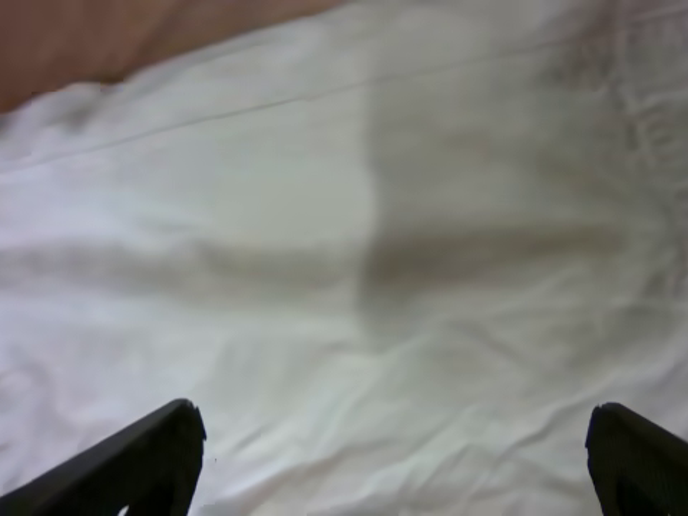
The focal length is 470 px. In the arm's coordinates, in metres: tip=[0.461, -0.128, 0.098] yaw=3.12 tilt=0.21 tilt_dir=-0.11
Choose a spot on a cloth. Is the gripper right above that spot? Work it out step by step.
Cloth: pixel (400, 231)
Where the gripper would land: (448, 246)
Offset right in the image ≈ -0.019 m
Offset up in the image ≈ 0.005 m
Image right, in the arm's axes = (cos(yaw), sin(yaw)) = (cos(3.12), sin(3.12)) = (-1.000, 0.022)
Image up, in the arm's axes = (-sin(yaw), cos(yaw)) = (-0.022, -1.000)
Move = offset right * image right + offset up * image up = -0.019 * (-1.000, 0.022) + 0.005 * (-0.022, -1.000) = (0.019, -0.005) m
Target = tip + move = (0.461, -0.128) + (0.019, -0.005) = (0.480, -0.133) m
Length of the move = sqrt(0.019^2 + (-0.005)^2) = 0.01965 m
Lined up (within 0.02 m)? 0.01965 < 0.02, so yes
